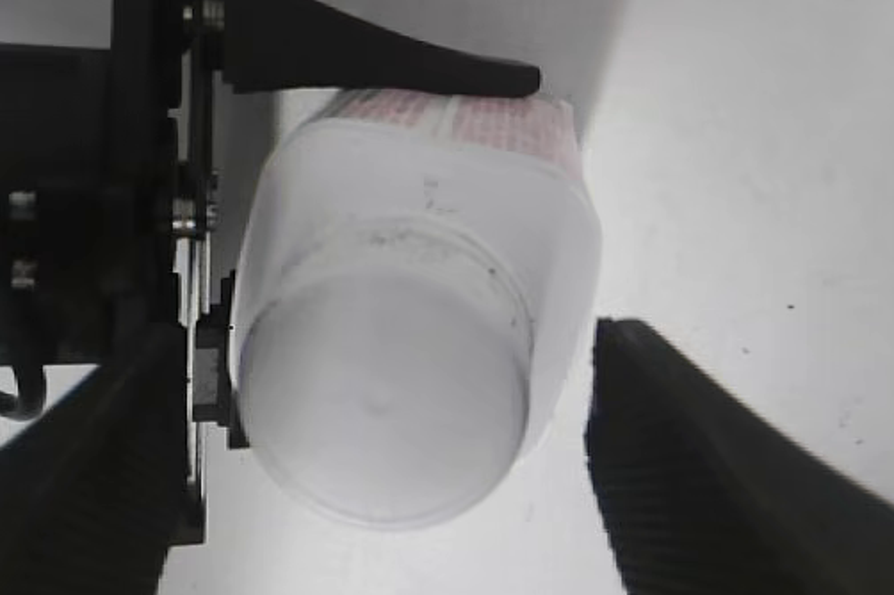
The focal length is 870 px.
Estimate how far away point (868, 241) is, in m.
0.22
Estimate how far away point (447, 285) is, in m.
0.11
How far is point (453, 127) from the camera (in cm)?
14.7
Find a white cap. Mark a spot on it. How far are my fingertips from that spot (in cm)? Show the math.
Where the fingertips would meet: pixel (391, 387), depth ≈ 12.1 cm
White cap: pixel (385, 366), depth ≈ 11.4 cm
Forward = object depth - fingertip depth = 11.4 - 12.1 = -0.7 cm
Right of the fingertips ≈ -0.1 cm
Down from the fingertips ≈ -0.4 cm
Straight-line distance = √(forward² + right² + down²) = √((-0.7)² + (-0.1)² + (-0.4)²) = 0.8 cm
